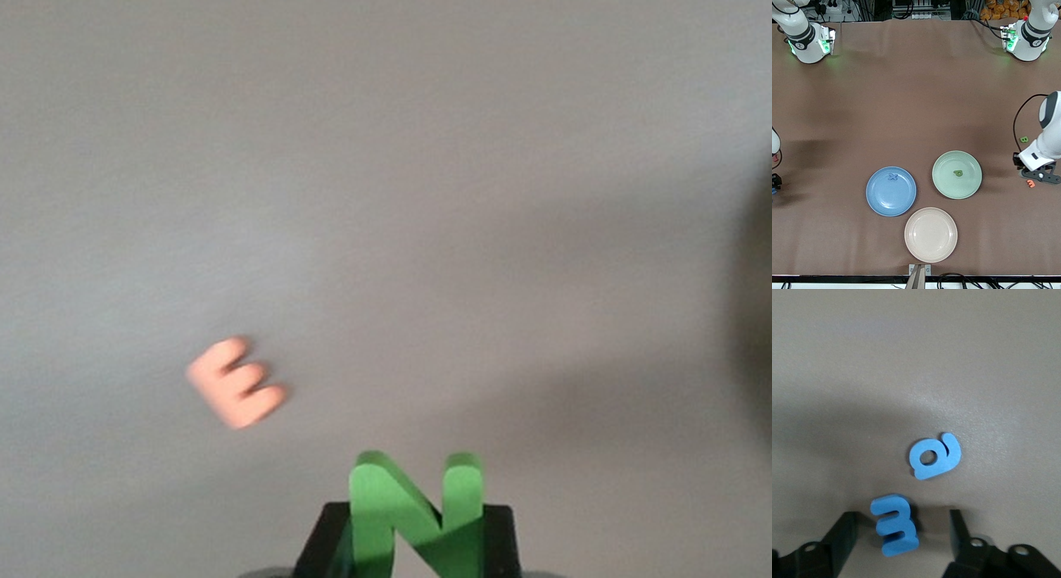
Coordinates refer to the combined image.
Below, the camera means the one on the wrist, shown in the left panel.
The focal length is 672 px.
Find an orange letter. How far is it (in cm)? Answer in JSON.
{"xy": [237, 382], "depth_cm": 25.3}
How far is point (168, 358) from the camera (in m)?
0.26
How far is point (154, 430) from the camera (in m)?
0.26
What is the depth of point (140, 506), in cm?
26.7
